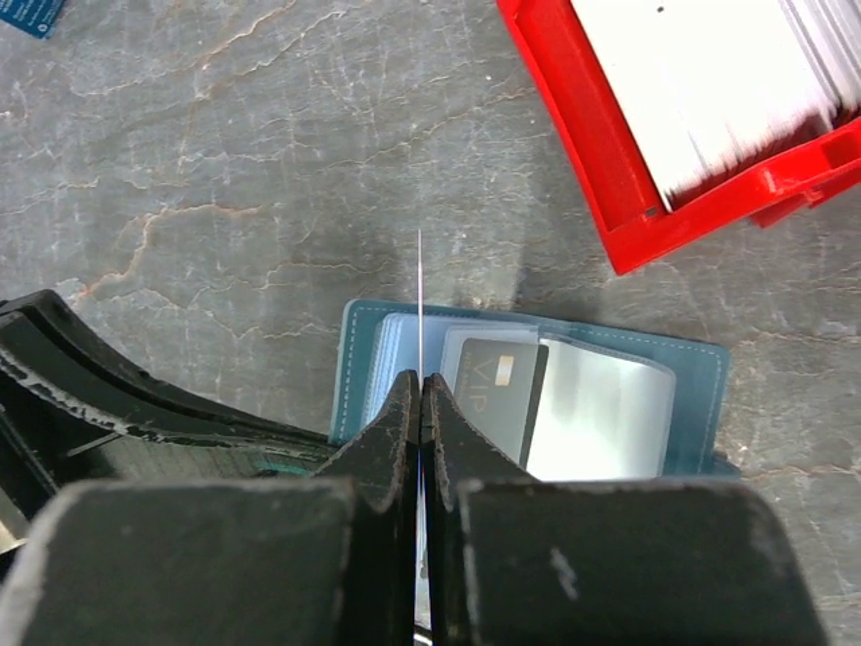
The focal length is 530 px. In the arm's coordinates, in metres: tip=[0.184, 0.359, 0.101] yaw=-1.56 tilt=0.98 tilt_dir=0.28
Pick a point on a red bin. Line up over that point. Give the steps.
Red bin: at (581, 162)
Where the gripper would land: (476, 376)
Offset right in the picture ≈ 0.041 m
Offset up in the picture ≈ 0.076 m
Picture right, in the arm's axes = (cos(yaw), sin(yaw)) = (cos(-1.56), sin(-1.56)) = (0.011, -1.000)
Picture up, in the arm's axes = (-sin(yaw), cos(yaw)) = (1.000, 0.011)
Move = offset right × picture right + offset up × picture up = 0.041 × (0.011, -1.000) + 0.076 × (1.000, 0.011) = (0.076, -0.040) m
New position = tip + move = (0.184, 0.359) + (0.076, -0.040) = (0.260, 0.319) m
Distance to move = √(0.076² + (-0.040)²) = 0.086 m
Lined up before the move (within 0.02 m)? 0.086 ≥ 0.02, so no
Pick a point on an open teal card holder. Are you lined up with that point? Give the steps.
Open teal card holder: at (612, 411)
Where the gripper would land: (476, 376)
Offset right in the picture ≈ 0.049 m
Offset up in the picture ≈ -0.014 m
Picture right, in the arm's axes = (cos(yaw), sin(yaw)) = (cos(-1.56), sin(-1.56)) = (0.011, -1.000)
Picture up, in the arm's axes = (-sin(yaw), cos(yaw)) = (1.000, 0.011)
Move = offset right × picture right + offset up × picture up = 0.049 × (0.011, -1.000) + (-0.014) × (1.000, 0.011) = (-0.013, -0.049) m
New position = tip + move = (0.184, 0.359) + (-0.013, -0.049) = (0.171, 0.310) m
Distance to move = √((-0.013)² + (-0.049)²) = 0.051 m
Lined up (within 0.02 m)? 0.051 ≥ 0.02, so no
